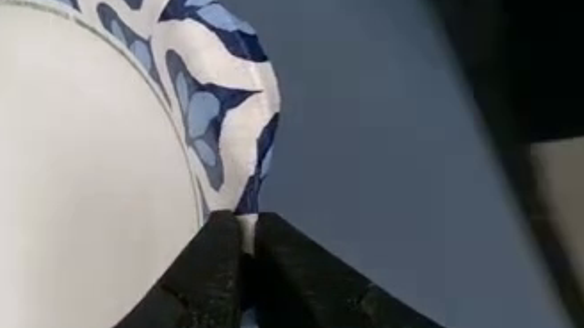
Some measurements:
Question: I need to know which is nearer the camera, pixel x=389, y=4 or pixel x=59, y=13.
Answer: Pixel x=59, y=13

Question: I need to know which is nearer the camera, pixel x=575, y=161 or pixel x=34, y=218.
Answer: Pixel x=34, y=218

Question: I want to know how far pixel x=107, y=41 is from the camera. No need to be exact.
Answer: 138 mm

